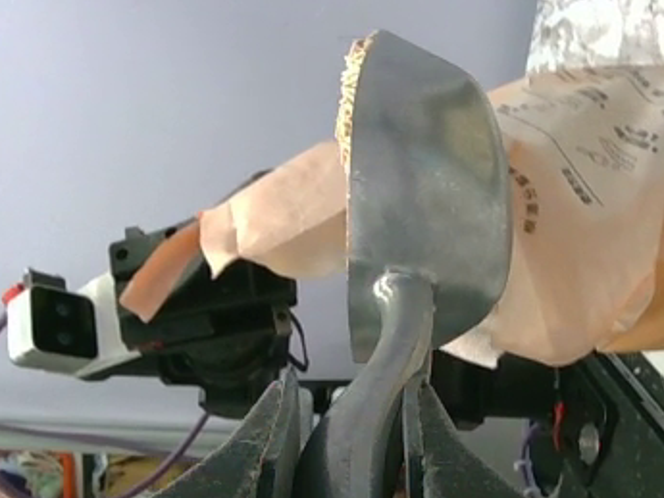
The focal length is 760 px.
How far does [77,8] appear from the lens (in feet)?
2.513

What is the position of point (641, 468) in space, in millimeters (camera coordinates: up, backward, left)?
(-141, -463, -199)

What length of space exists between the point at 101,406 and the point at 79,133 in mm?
317

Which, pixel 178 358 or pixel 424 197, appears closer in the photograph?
pixel 424 197

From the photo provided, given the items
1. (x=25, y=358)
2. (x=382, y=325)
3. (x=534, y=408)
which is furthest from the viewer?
(x=534, y=408)

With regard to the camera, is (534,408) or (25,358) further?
(534,408)

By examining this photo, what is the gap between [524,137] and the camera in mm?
292

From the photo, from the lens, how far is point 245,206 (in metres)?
0.369

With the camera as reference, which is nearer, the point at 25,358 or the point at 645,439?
the point at 25,358

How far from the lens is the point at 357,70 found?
18.7cm

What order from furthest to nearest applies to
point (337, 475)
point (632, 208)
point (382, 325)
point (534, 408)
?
point (534, 408) → point (632, 208) → point (382, 325) → point (337, 475)

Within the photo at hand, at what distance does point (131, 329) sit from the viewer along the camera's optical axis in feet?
1.409

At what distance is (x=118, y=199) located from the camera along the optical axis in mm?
827

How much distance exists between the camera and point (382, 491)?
0.117 metres

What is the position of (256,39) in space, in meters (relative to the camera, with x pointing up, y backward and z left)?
(0.211, -0.783, 0.074)

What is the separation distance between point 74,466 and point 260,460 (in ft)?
8.711

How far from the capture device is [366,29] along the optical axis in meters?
0.783

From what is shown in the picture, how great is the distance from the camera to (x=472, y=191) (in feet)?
0.578

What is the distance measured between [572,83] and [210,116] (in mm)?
531

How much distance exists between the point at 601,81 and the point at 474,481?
27.8 cm

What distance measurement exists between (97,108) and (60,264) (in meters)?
0.176

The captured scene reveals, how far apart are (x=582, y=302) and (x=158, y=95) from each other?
0.610m

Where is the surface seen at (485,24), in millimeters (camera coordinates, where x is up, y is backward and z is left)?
(231, -780, -159)
